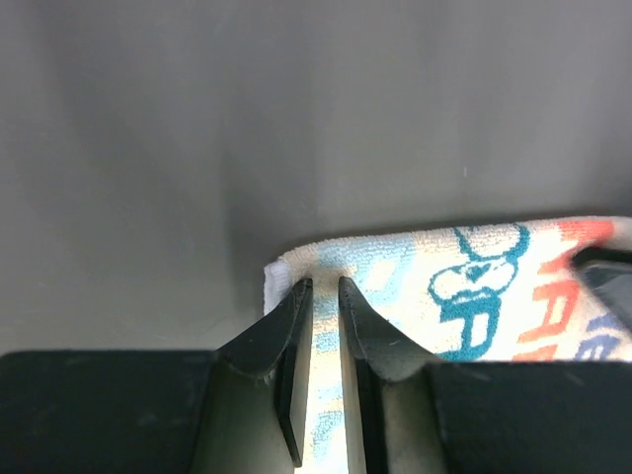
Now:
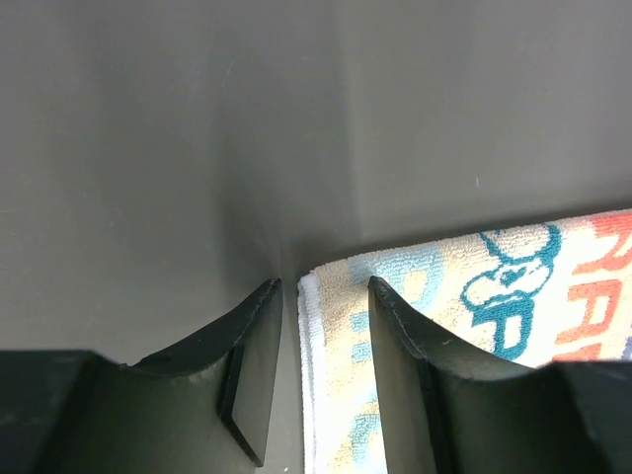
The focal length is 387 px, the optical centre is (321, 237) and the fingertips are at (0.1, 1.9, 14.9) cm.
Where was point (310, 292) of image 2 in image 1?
[277, 278]
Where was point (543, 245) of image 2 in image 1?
[512, 246]
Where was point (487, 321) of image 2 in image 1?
[456, 317]
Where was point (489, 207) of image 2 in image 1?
[471, 203]
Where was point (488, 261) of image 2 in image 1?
[458, 257]
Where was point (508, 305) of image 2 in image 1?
[476, 302]
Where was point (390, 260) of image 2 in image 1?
[362, 248]
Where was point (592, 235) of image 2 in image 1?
[558, 239]
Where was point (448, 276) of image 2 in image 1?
[416, 269]
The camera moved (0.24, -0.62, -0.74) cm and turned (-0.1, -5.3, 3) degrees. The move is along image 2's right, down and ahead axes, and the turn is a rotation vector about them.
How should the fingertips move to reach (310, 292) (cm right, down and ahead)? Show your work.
In image 1: (277, 278)
Lens distortion: small
Without the rotation = (277, 278) rotated by (0.1, 5.3, -3) degrees = (315, 278)
Parallax in y = 278 - 292 = -14 px
Pixels from centre = 278 - 237 = 41 px
Depth = (focal length * move down - pixels from centre * move ahead) / parallax = (387 * (-0.62) - 41 * (-0.74)) / (-14) = (-239.94 - (-30.34)) / (-14) = -209.6 / (-14) = 15.0 cm
Right of the camera = (x - centre x) * depth / focal length = (310 - 321) * 15.0 / 387 = -0.4 cm
Down from the camera = (y - centre y) * depth / focal length = (292 - 237) * 15.0 / 387 = 2.1 cm
Offset = (right, down, depth) - fingertips = (-0.4, 2.1, 15.0) - (0.1, 1.9, 14.9) = (-0.5, 0.2, 0.1) cm
Between the fingers? yes
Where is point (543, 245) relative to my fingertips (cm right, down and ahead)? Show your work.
In image 1: (512, 246)
Lens distortion: small
Without the rotation = (512, 246) rotated by (0.1, 5.3, -3) degrees = (559, 234)
Parallax in x = 559 - 543 = 16 px
Pixels from centre = 559 - 321 = 238 px
Depth = (focal length * move right - pixels from centre * move ahead) / parallax = (387 * 0.24 - 238 * (-0.74)) / 16 = (92.88 - (-176.12)) / 16 = 269 / 16 = 16.8 cm
Right of the camera ~ 9.8 cm
Down from the camera ~ 0.3 cm
Offset = (right, down, depth) - fingertips = (9.8, 0.3, 16.8) - (0.1, 1.9, 14.9) = (9.7, -1.6, 1.9) cm
Between the fingers? no
